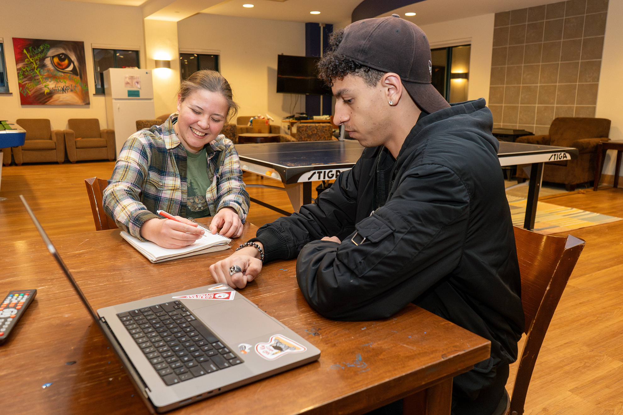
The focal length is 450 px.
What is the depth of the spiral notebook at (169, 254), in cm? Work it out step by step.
Edge pixels: (134, 247), (230, 238)
True size ≈ 25.2 cm
Size in the image = √((230 − 134)² + (247 − 238)²) = 96 px
Distance from the camera = focal length × true size / size in the image = 450 × 25.2 / 96 = 118.1 cm
